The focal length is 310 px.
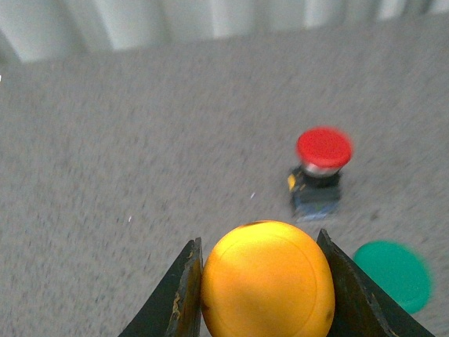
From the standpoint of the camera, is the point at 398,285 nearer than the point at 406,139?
Yes

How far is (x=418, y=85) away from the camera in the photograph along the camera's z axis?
373mm

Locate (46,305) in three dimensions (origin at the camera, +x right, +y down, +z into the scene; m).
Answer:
(-0.138, 0.106, 0.237)

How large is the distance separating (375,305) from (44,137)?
1.331ft

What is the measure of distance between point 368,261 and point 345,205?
115mm

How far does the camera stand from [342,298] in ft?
0.246

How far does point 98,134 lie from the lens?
14.59 inches

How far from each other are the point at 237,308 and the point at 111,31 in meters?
0.512

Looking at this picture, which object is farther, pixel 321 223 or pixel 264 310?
pixel 321 223

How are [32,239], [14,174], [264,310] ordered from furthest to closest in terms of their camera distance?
[14,174] > [32,239] > [264,310]

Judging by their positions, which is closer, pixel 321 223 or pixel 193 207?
pixel 321 223

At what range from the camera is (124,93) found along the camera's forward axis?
42.5 centimetres

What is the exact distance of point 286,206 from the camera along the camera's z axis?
0.276 meters

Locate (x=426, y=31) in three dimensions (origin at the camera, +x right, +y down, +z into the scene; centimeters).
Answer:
(29.2, -19.8, 45.5)

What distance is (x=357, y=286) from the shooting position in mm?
72

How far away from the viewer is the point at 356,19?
1.644ft

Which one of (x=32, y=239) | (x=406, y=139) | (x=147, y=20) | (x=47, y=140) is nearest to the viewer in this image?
(x=32, y=239)

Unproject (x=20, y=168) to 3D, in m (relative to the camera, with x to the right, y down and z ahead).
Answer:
(-0.226, 0.000, 0.345)

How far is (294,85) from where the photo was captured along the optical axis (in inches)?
15.59

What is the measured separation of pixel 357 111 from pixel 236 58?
0.627ft

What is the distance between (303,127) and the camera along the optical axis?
341 mm

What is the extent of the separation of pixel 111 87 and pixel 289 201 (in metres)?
0.302

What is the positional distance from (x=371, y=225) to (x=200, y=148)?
0.183m
